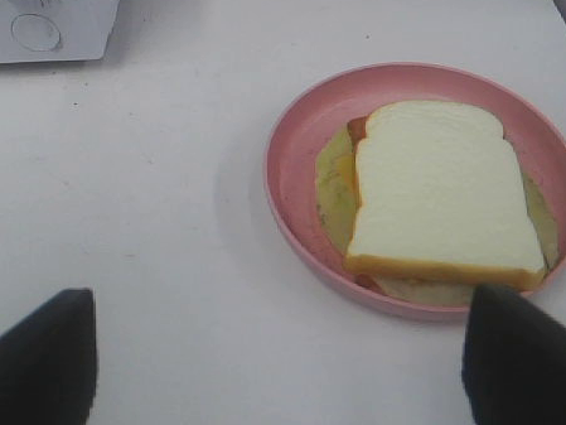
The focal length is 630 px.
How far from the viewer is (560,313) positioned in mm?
381

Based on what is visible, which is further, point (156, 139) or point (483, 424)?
point (156, 139)

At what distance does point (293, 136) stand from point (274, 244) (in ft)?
0.279

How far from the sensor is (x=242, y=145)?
0.466m

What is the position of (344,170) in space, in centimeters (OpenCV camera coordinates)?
(4.1, -2.8, 41.4)

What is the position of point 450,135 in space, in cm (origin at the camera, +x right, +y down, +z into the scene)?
(10.8, -5.0, 40.5)

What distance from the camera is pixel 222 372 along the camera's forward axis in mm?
363

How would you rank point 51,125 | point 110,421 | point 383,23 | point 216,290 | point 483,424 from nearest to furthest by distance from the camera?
point 483,424 < point 110,421 < point 216,290 < point 51,125 < point 383,23

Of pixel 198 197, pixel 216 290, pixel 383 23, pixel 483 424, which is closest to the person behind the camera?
pixel 483 424

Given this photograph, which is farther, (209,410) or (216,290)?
(216,290)

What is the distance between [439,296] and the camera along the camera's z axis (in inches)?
14.37

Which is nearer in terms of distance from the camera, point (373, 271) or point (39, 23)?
point (373, 271)

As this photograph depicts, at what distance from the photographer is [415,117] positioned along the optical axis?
414mm

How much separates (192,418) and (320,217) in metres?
0.143

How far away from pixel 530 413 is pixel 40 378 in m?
0.073

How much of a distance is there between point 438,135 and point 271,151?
11.1 centimetres

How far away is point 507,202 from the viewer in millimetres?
377

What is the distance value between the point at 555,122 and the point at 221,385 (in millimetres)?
312

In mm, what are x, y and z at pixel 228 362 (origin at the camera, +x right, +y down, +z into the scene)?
(-31, 85, 367)

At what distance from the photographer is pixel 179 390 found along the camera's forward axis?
0.359 metres

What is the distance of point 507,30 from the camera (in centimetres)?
54.2

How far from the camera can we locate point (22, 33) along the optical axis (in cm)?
47.9

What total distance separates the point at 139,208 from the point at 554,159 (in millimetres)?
285
